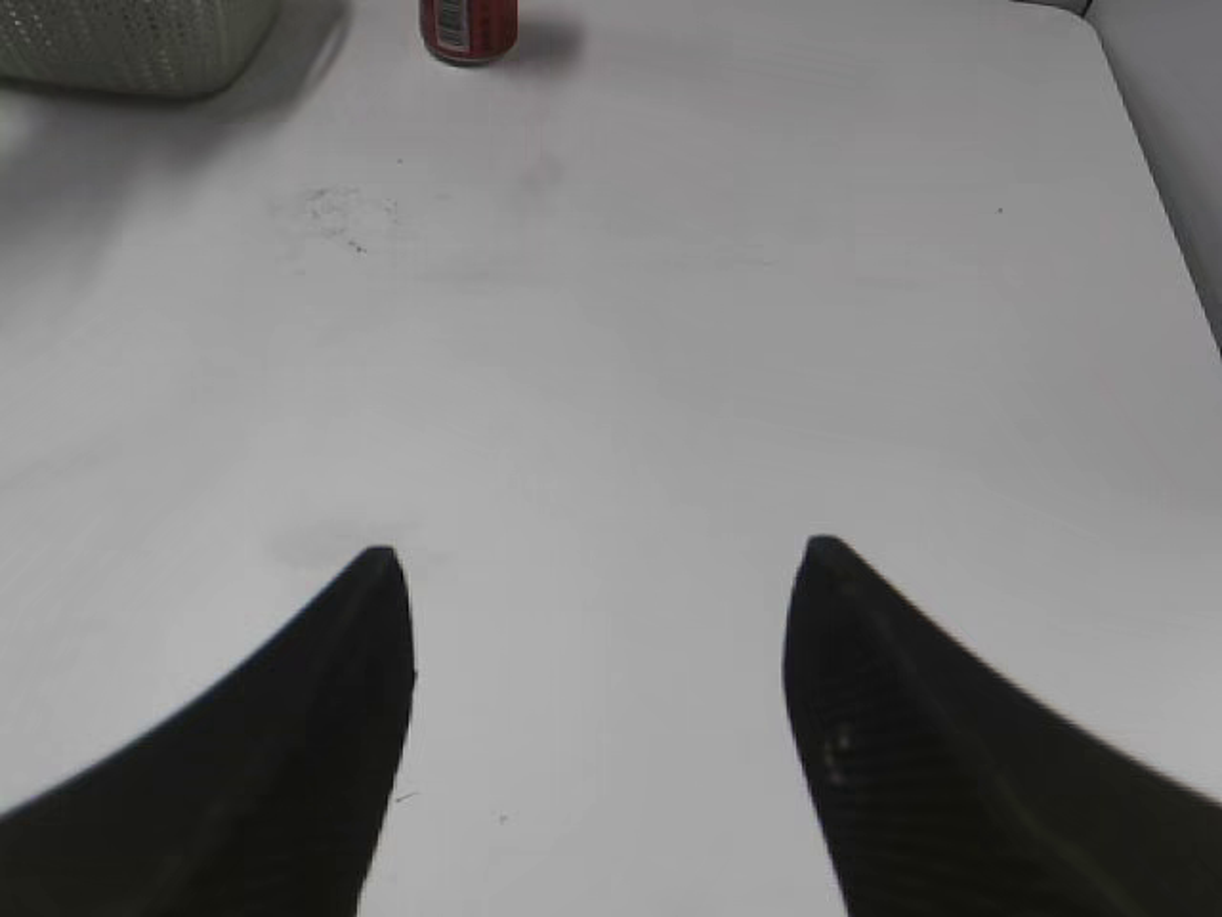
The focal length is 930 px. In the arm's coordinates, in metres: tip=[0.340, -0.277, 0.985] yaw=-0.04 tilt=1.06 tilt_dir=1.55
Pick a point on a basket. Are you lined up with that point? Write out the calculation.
Basket: pixel (134, 50)
Where the gripper would land if lowered vertically: (615, 900)
Error right in the picture ≈ -0.221 m
Error up in the picture ≈ 0.360 m
Picture right, in the arm's axes = (cos(yaw), sin(yaw)) = (cos(-0.04), sin(-0.04)) = (0.999, -0.040)
Picture up, in the arm's axes = (-sin(yaw), cos(yaw)) = (0.040, 0.999)
Move = error right × picture right + error up × picture up = -0.221 × (0.999, -0.040) + 0.360 × (0.040, 0.999) = (-0.206, 0.368) m
Goal = tip + move = (0.340, -0.277) + (-0.206, 0.368) = (0.134, 0.091) m
Distance to move = √((-0.206)² + 0.368²) = 0.422 m
Lined up (within 0.02 m)? 0.422 ≥ 0.02, so no
